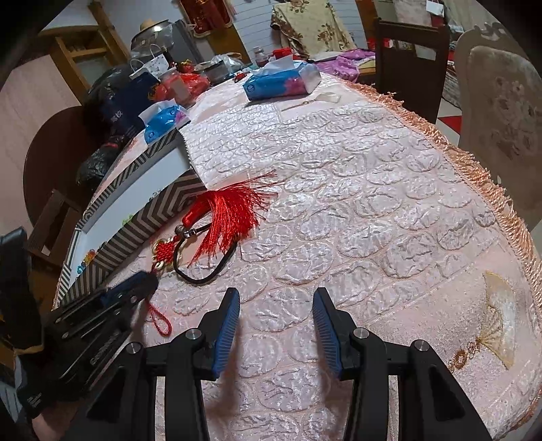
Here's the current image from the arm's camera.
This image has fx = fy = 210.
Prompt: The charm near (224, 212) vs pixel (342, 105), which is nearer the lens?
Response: Closer: the charm near (224, 212)

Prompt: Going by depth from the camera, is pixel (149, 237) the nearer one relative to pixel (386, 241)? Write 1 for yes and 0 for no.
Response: 0

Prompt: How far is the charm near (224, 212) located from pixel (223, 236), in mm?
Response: I'd say 27 mm.

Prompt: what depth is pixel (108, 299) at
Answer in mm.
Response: It's about 138 mm away.

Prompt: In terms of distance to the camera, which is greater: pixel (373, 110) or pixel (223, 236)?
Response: Pixel (373, 110) is further away.

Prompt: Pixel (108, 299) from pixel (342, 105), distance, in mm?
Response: 369 mm or so.

